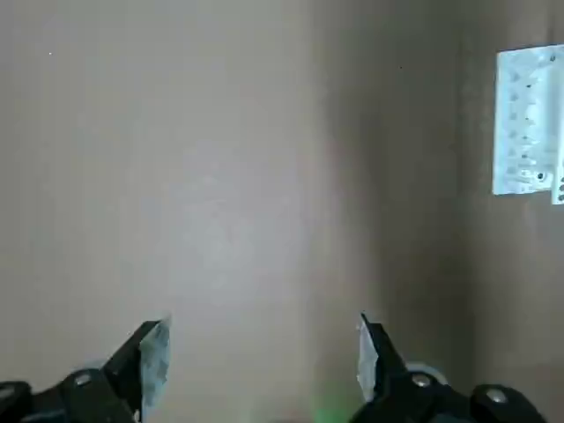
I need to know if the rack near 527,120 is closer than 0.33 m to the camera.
No
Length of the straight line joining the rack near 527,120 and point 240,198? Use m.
0.470 m
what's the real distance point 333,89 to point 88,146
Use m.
0.411 m
